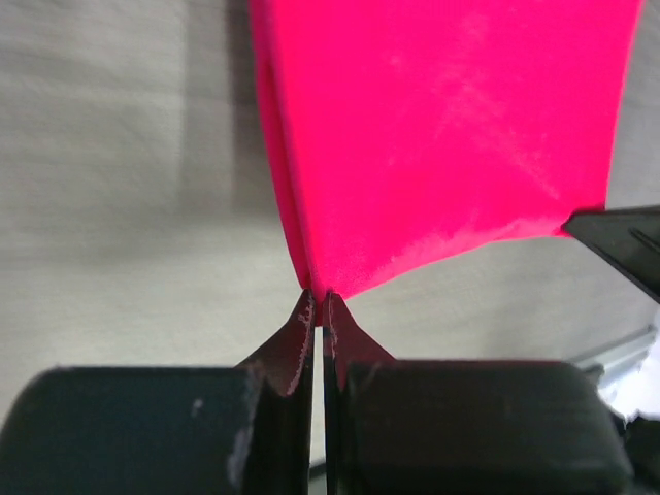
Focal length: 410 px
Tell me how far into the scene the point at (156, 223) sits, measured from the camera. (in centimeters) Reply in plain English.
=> The point at (156, 223) sits 16.1 cm from the camera.
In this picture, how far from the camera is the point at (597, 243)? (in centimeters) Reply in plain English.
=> The point at (597, 243) appears at a camera distance of 26.1 cm.
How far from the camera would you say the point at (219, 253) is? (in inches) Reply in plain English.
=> From the lens, the point at (219, 253) is about 7.1 in away.
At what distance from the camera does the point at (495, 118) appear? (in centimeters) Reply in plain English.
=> The distance from the camera to the point at (495, 118) is 21.9 cm.
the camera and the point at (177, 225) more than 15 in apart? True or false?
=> False.
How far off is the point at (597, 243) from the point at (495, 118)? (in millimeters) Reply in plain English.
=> From the point at (495, 118) to the point at (597, 243) it is 116 mm.
